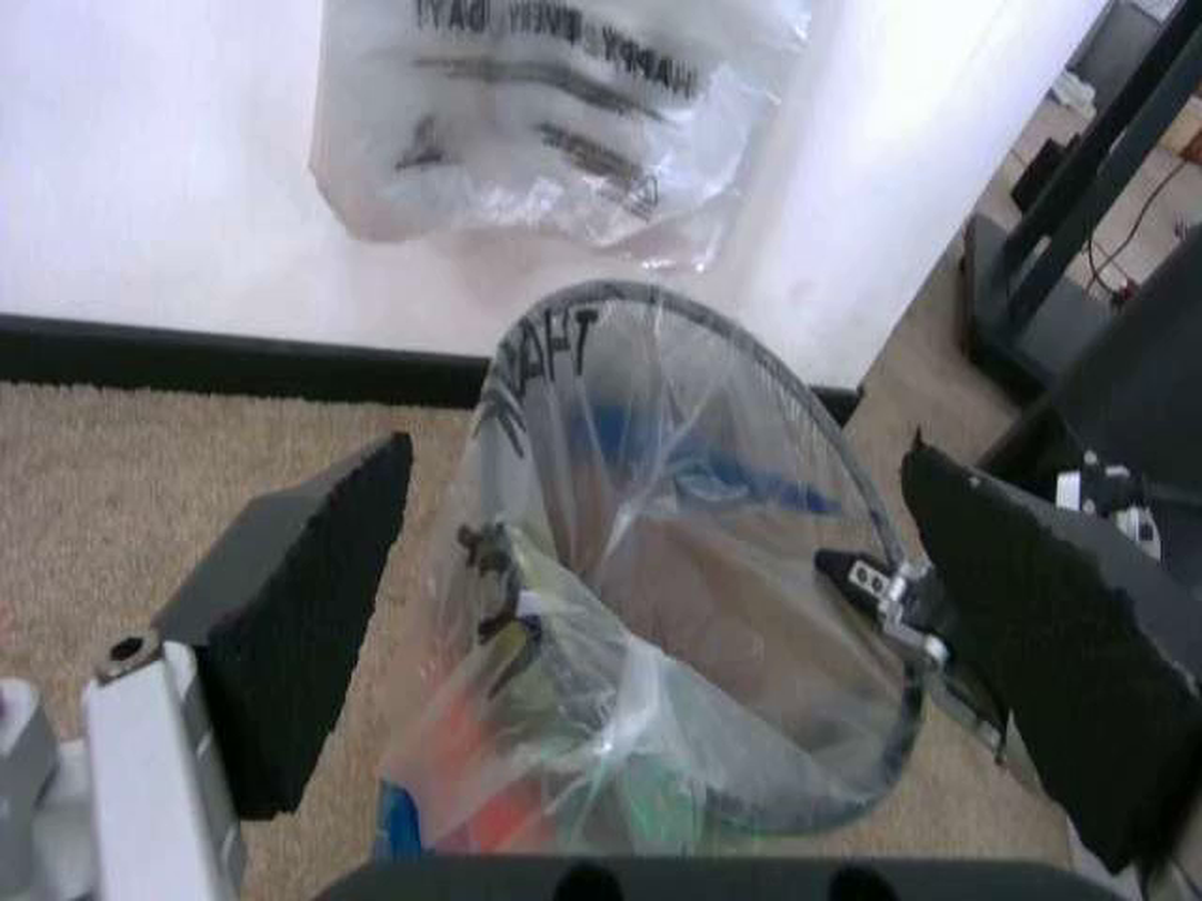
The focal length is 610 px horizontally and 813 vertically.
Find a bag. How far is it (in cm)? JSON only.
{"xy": [603, 122], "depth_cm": 45.6}
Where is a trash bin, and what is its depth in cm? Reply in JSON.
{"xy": [695, 496], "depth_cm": 39.2}
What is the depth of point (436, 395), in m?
0.608
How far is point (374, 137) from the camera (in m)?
0.367
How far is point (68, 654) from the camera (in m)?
0.402
